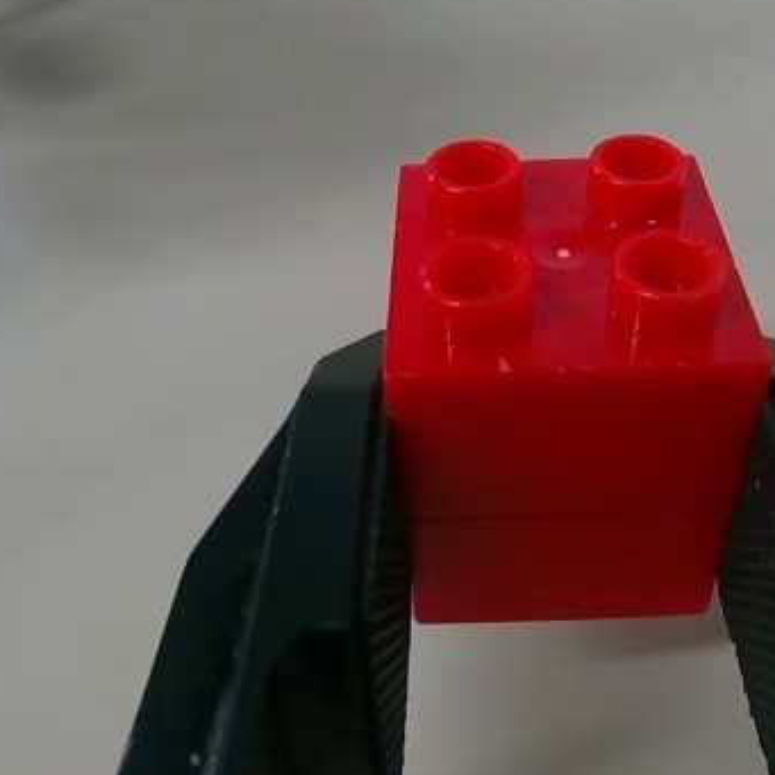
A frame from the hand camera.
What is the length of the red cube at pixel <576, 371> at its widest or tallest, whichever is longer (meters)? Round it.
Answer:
0.04 m end to end.
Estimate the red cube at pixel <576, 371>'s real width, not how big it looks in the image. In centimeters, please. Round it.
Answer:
I'd say 3 cm.
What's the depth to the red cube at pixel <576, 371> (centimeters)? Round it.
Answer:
That's 7 cm.
